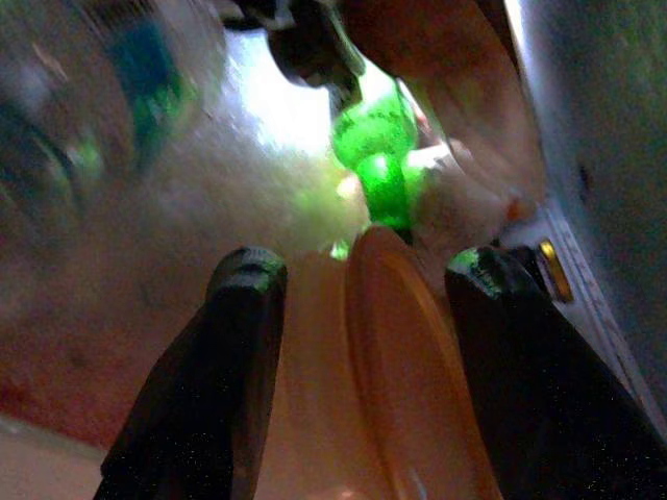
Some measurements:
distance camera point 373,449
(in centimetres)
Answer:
Roughly 8.6 centimetres.
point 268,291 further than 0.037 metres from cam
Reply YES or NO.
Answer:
YES.
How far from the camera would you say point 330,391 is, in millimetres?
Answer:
Roughly 91 millimetres.
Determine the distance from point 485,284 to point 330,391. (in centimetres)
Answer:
Roughly 3.9 centimetres.
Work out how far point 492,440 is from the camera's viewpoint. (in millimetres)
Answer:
Roughly 73 millimetres.
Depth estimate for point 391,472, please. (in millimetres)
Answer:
Roughly 85 millimetres.
